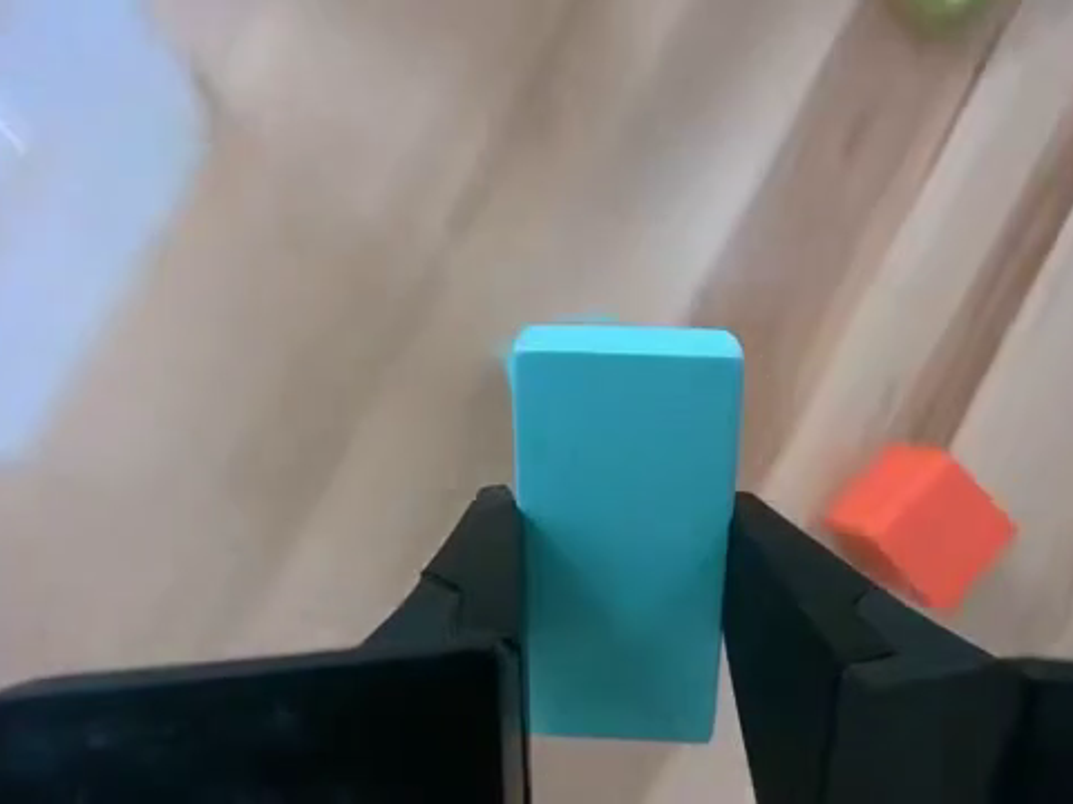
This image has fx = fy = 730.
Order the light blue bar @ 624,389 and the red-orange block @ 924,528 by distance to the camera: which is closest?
The light blue bar.
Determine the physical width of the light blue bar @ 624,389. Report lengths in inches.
1.0 in.
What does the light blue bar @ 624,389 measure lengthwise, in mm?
57 mm.
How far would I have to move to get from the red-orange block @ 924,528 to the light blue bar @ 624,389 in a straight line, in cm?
12.3 cm.
